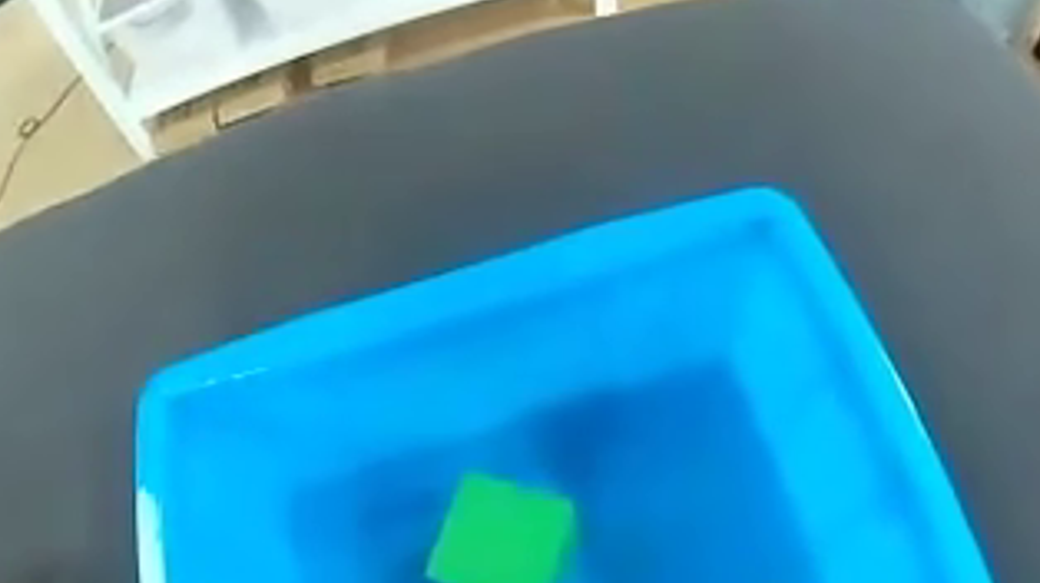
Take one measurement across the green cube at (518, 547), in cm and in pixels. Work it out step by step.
True span ≈ 3.1 cm
Endpoints: (445, 523), (564, 563)
Span in pixels = sqrt((564 - 445)^2 + (563 - 523)^2) = 126 px
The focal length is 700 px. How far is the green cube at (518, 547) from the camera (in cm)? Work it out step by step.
Distance from the camera = focal length * true span / span in pixels = 700 * 3.1 / 126 = 17.2 cm
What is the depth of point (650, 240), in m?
0.159
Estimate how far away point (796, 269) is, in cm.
15.1
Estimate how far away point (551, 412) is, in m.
0.211
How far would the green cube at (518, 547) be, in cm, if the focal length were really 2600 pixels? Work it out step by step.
Distance from the camera = focal length * true span / span in pixels = 2600 * 3.1 / 126 = 64.0 cm
